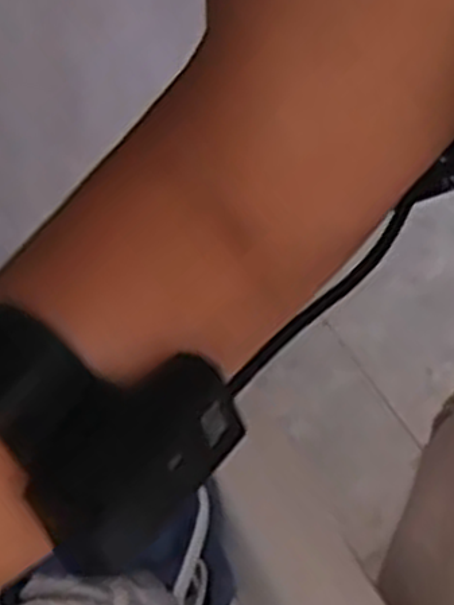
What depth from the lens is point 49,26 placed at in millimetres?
1353

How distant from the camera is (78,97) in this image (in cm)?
150.1

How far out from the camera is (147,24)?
1.487 metres

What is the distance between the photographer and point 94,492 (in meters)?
0.286

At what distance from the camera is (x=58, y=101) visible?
1471 mm

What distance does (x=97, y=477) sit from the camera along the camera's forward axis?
29.1cm

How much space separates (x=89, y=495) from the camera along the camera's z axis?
0.940 feet

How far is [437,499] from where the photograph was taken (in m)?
0.514
